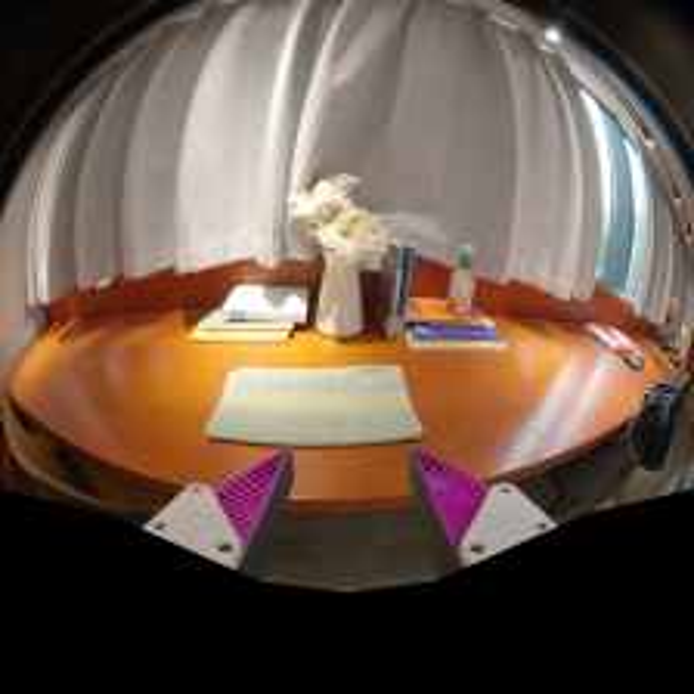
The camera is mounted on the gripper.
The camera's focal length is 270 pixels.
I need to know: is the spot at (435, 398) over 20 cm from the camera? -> yes
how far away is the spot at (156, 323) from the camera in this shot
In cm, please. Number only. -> 72.6
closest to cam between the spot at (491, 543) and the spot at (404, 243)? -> spot at (491, 543)
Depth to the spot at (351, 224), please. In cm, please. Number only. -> 54.0
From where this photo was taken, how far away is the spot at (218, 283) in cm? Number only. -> 77.5
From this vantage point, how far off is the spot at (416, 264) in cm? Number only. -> 78.1
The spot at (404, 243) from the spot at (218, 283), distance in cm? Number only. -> 57.2
